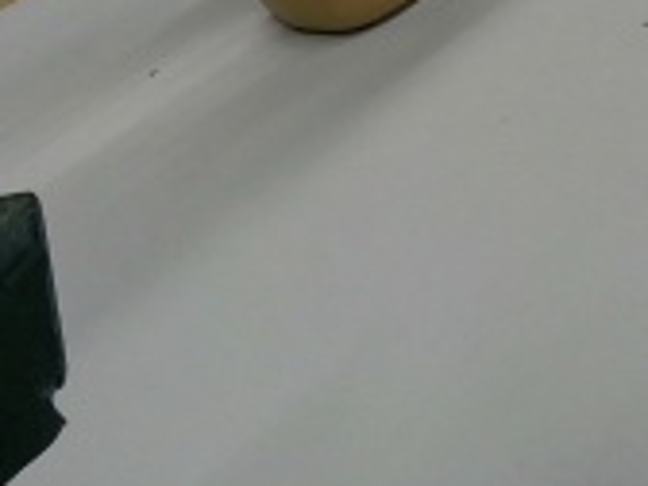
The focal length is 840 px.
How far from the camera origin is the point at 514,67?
25.7cm

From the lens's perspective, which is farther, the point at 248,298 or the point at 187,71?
the point at 187,71

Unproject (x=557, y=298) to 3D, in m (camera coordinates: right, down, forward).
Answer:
(0.052, 0.012, 0.182)

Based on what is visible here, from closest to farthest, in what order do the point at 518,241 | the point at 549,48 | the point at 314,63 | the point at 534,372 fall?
the point at 534,372
the point at 518,241
the point at 549,48
the point at 314,63

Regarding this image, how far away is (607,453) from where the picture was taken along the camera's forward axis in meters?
0.150

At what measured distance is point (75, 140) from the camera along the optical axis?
0.300 m

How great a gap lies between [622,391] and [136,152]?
7.12 inches

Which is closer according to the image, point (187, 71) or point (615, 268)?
point (615, 268)

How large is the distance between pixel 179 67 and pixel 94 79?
37mm

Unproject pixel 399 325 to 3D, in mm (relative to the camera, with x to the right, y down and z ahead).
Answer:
(17, 19, 190)

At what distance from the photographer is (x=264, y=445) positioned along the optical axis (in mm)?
175

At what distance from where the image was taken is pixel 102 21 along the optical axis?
0.378 meters

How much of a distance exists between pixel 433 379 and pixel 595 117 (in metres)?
0.096

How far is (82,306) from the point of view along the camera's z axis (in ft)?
0.746

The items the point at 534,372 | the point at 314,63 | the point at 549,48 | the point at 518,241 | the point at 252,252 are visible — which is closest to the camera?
the point at 534,372

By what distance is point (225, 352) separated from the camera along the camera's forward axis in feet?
0.652

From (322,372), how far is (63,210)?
0.395 ft

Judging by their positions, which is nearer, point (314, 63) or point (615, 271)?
point (615, 271)

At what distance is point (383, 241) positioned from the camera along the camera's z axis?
212 mm

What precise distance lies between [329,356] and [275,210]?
6.0 cm

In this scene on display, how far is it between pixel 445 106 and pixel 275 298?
0.084m

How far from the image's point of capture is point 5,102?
1.118ft

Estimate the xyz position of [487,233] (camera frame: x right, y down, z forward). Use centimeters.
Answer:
(4.1, -0.2, 20.4)
